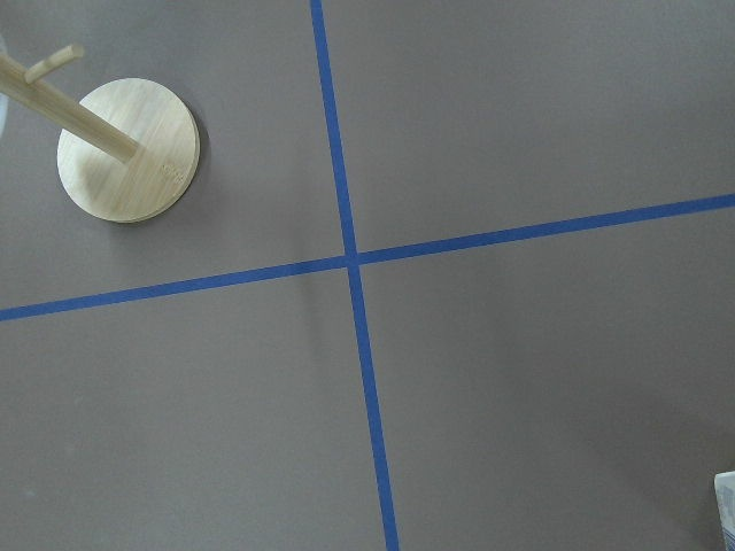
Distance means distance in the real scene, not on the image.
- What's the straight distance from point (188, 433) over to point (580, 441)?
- 12.4 in
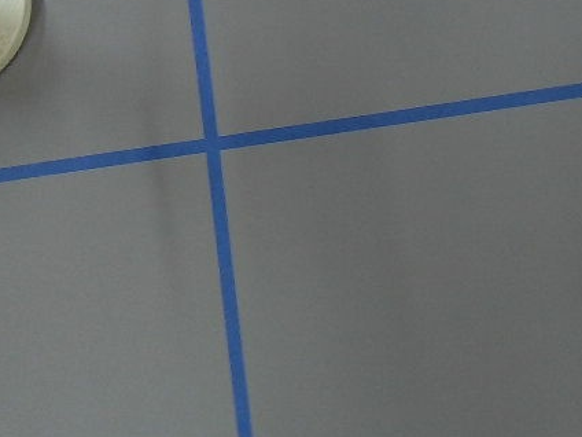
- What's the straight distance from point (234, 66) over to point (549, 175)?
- 9.3 in
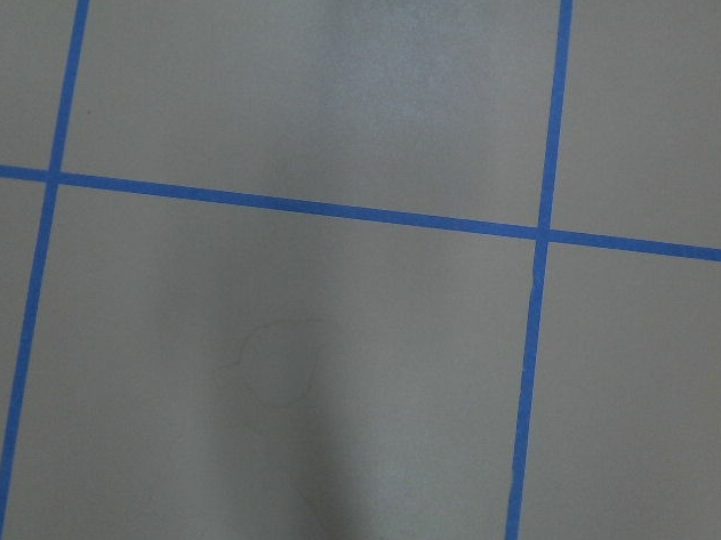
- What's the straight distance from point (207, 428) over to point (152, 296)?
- 4.5 in
